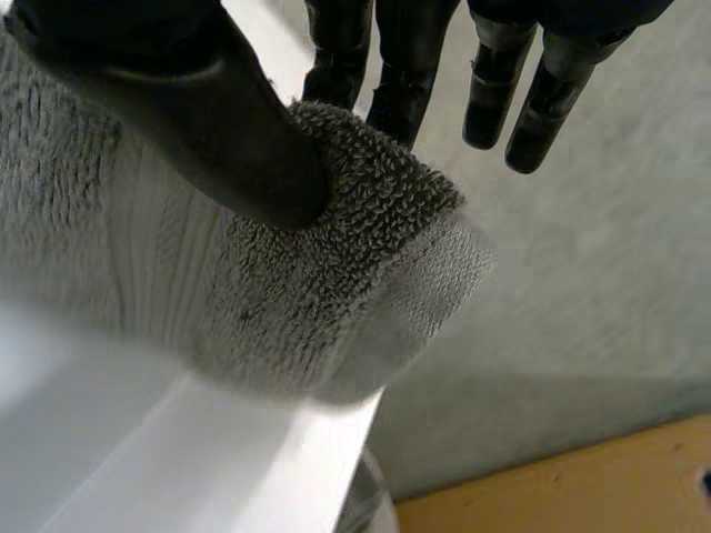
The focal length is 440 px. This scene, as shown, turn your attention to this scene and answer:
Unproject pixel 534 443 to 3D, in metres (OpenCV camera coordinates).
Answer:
(0.400, 0.395, 0.949)

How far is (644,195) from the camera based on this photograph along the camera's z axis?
0.62 meters

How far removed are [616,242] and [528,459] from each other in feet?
1.86

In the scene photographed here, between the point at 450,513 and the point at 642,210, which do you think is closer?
the point at 642,210

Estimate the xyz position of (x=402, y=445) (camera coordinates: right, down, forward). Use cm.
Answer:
(12.1, 43.4, 103.4)

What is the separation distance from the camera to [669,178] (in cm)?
60.3

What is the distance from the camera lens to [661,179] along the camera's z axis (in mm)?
608

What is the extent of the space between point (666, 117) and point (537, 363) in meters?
0.47

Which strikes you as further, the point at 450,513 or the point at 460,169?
the point at 450,513

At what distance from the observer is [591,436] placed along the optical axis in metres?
0.89

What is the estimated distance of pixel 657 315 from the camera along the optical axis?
2.329ft

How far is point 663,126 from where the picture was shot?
57.6cm

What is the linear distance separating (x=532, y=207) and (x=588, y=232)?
94 millimetres

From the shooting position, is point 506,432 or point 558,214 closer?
point 558,214

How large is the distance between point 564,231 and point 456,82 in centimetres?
28.6

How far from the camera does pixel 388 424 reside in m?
1.01

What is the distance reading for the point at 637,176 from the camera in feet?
2.02

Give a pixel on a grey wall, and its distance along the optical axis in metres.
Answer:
[622,278], 0.696 metres
